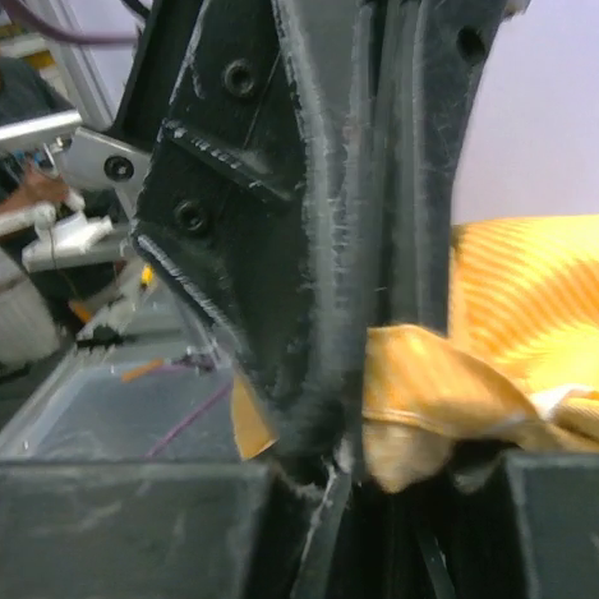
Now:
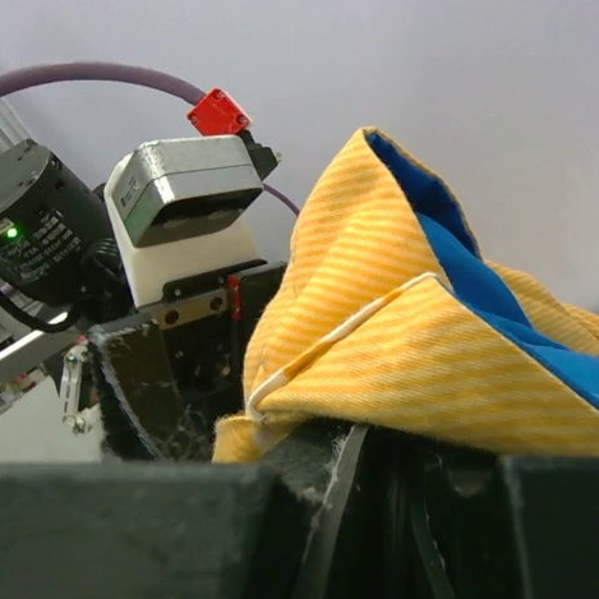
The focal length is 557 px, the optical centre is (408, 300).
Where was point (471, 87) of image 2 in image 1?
[537, 73]
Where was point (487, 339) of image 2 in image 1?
moved
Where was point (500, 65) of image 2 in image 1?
[571, 63]
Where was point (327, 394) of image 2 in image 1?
moved
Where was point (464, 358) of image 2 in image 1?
moved
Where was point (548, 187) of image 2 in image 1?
[562, 192]
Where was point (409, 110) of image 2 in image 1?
hidden
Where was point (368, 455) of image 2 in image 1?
on the gripper
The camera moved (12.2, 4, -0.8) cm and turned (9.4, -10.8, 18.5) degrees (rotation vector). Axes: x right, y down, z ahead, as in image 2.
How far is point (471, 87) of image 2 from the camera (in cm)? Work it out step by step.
Match in image 1: (537, 73)
Lens distortion: small
Without the rotation = (537, 73) rotated by (-9.4, 10.8, -18.5) degrees = (575, 119)
Disparity in x = 575 - 471 = 104 px
Pixels from centre = 575 - 408 = 167 px
Depth = (focal length * move right - pixels from centre * move ahead) / disparity = (557 * 12.2 - 167 * (-0.8)) / 104 = (6795.4 - (-133.6)) / 104 = 6929 / 104 = 66.6 cm
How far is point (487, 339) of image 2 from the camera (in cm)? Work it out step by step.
Match in image 1: it moved, so can't triangulate
Depth ~ 8.5 cm
